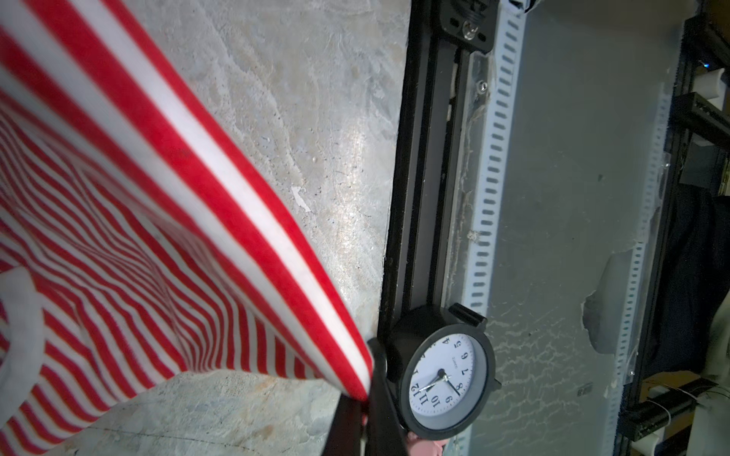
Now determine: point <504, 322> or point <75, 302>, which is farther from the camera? Point <504, 322>
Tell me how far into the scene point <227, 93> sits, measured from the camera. 18.1cm
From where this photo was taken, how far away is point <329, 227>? 22.0cm
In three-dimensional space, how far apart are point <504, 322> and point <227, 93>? 35.9cm
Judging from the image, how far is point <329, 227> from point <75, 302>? 16.4cm
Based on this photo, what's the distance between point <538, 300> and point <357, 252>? 26.9cm
